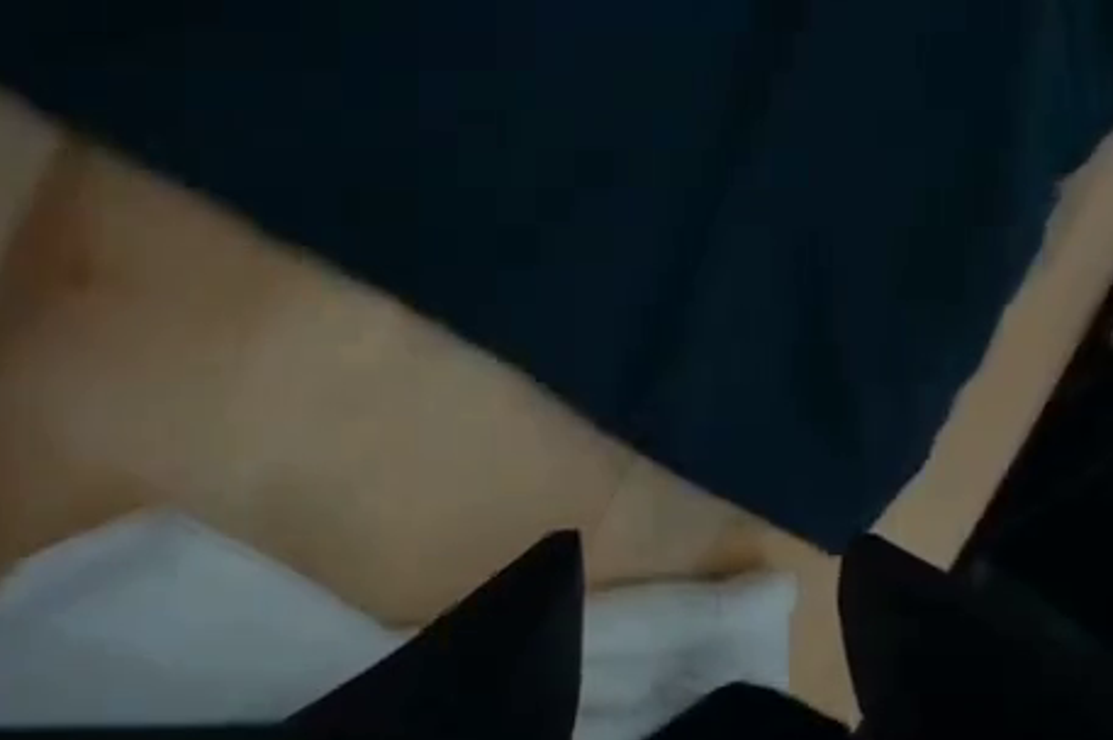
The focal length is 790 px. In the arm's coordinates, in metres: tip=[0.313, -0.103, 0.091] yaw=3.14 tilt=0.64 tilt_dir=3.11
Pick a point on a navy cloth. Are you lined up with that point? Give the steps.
Navy cloth: at (697, 191)
Where the gripper would land if lowered vertically: (464, 409)
Offset right in the image: about 0.063 m
Offset up in the image: about 0.045 m
Image right, in the arm's axes = (cos(yaw), sin(yaw)) = (cos(3.14), sin(3.14)) = (-1.000, 0.002)
Image up, in the arm's axes = (-sin(yaw), cos(yaw)) = (-0.002, -1.000)
Move = offset right * image right + offset up * image up = 0.063 * (-1.000, 0.002) + 0.045 * (-0.002, -1.000) = (-0.063, -0.045) m
Goal = tip + move = (0.313, -0.103) + (-0.063, -0.045) = (0.250, -0.148) m
Length of the move = sqrt((-0.063)^2 + (-0.045)^2) = 0.077 m
Lined up (within 0.02 m)? 0.077 >= 0.02, so no
